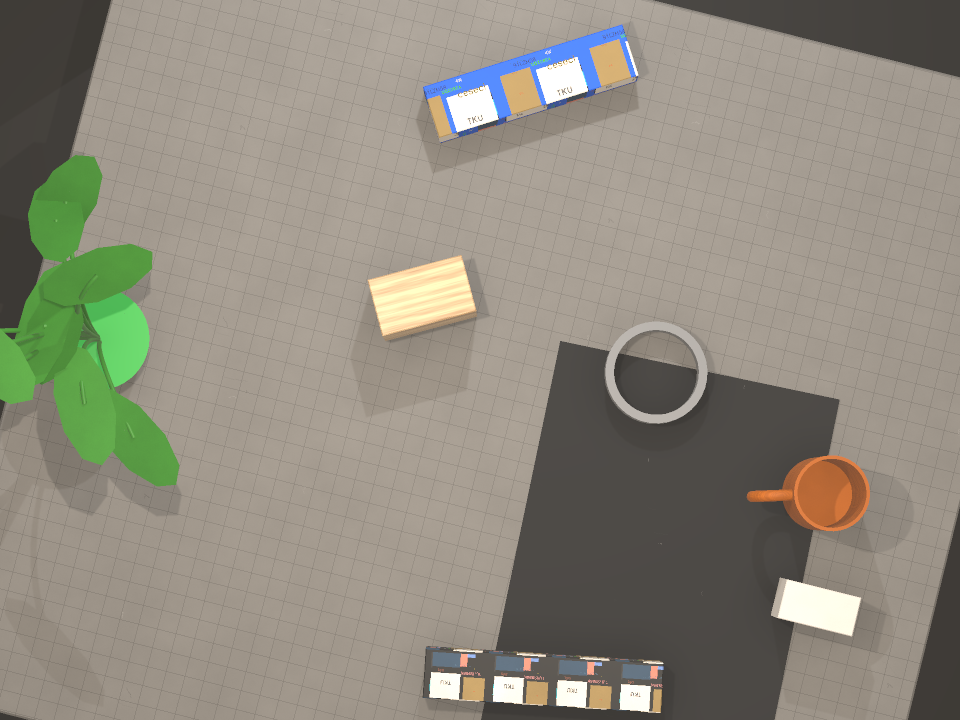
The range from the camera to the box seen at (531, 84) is 2.43 meters.
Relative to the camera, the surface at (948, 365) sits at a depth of 2.45 meters.
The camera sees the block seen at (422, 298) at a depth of 2.39 meters.
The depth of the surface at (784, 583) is 2.39 meters.
